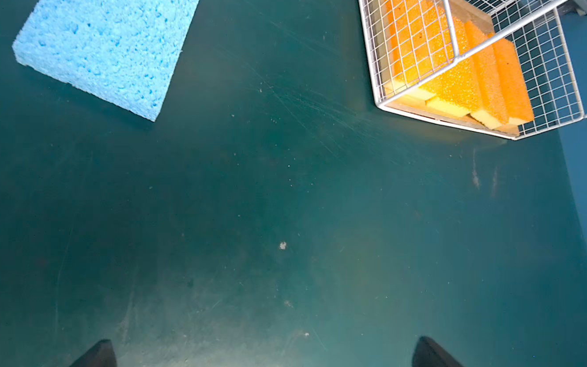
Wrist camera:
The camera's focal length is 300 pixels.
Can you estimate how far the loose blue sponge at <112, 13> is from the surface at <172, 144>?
approximately 80 millimeters
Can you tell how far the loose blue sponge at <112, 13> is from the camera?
approximately 165 millimeters
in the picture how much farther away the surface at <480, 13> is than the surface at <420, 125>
approximately 122 millimeters
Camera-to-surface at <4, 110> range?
approximately 139 millimeters
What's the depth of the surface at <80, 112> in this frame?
approximately 160 millimeters
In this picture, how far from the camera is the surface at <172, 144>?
approximately 187 millimeters
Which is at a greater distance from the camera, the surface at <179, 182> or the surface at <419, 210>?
the surface at <419, 210>
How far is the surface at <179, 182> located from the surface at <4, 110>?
approximately 96 millimeters
